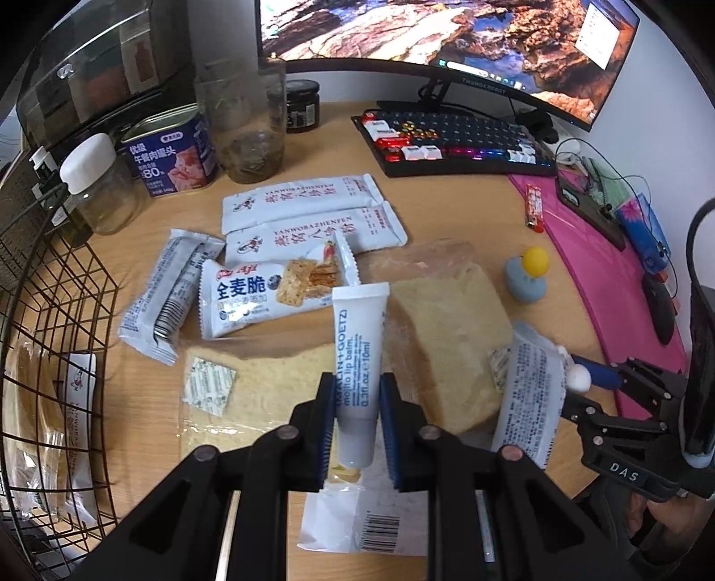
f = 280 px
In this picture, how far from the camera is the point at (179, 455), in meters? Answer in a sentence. Seen from the camera, the point at (179, 455) lies at a depth of 0.134 meters.
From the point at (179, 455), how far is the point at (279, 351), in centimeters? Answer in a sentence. distance from the point at (179, 455) to the point at (279, 351) is roughly 10.4 centimeters
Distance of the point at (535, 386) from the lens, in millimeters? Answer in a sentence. The z-distance from the camera to the point at (535, 386) is 132 millimeters.
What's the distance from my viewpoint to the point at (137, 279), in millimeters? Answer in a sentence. In this image, the depth of the point at (137, 279) is roughly 190 millimeters.
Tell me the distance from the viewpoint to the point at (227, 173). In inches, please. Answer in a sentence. In this image, the depth of the point at (227, 173) is roughly 9.4 inches.
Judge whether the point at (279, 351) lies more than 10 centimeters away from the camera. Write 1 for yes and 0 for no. 1
